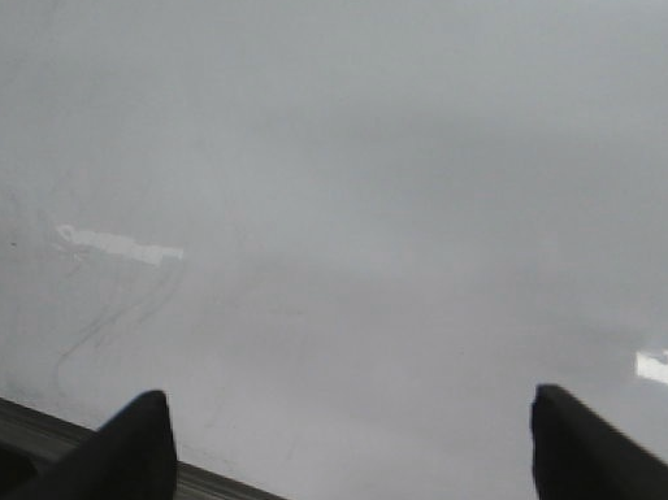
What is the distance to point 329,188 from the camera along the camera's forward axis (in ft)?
0.925

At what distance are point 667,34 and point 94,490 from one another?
24.1cm

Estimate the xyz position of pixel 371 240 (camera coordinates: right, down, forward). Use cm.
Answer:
(1.6, -0.4, 27.9)

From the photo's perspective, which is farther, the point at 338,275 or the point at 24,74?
the point at 24,74

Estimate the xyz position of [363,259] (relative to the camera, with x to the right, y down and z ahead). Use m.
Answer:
(0.013, 0.004, 0.281)

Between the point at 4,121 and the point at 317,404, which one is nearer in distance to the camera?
the point at 317,404

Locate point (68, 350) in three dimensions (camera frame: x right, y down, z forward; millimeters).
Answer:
(-131, 50, 321)

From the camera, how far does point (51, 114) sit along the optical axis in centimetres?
32.1

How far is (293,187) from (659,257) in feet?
0.506

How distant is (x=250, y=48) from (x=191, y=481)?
0.193 m

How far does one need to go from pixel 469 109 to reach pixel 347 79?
54 mm

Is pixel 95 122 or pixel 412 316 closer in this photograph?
pixel 412 316

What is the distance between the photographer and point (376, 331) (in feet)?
0.915

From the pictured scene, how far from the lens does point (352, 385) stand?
28.2cm

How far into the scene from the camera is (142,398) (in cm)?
10.7

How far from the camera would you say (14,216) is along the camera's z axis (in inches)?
12.94

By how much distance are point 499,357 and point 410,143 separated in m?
0.098

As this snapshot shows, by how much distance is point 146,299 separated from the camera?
31.1cm

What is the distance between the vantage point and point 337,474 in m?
0.282

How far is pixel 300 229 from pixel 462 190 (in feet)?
0.243

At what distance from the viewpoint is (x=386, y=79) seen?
10.58 inches
